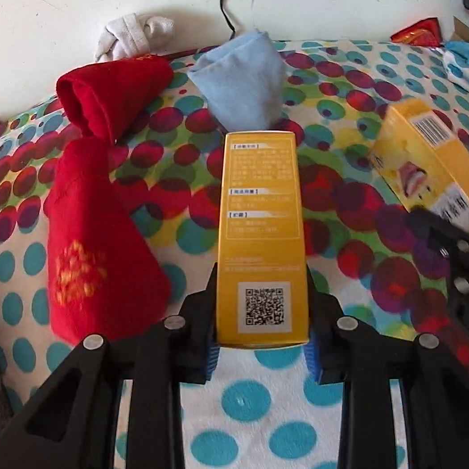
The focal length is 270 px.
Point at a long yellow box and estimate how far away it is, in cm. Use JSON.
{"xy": [263, 302], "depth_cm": 8.0}
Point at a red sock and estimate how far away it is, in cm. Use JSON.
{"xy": [109, 286], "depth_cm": 9.4}
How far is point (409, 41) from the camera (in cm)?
27.9
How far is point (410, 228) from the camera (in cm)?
15.6
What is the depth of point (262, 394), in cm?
11.1
